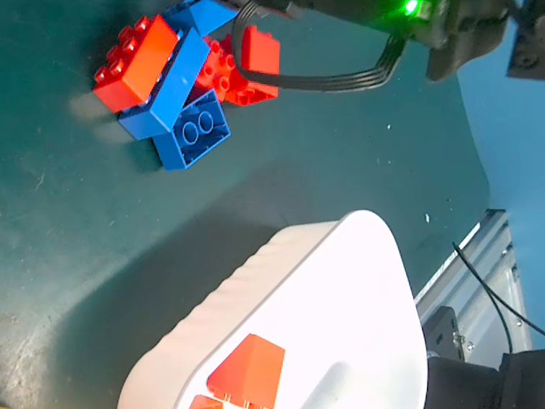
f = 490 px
the depth at the surface at column 154, row 100? 26.8 cm
distance from camera to the surface at column 193, row 351? 27.4 cm
Give the depth of the surface at column 286, row 397 relative to the camera. 40.0 cm
From the camera, how far is the surface at column 176, row 384? 25.3 cm
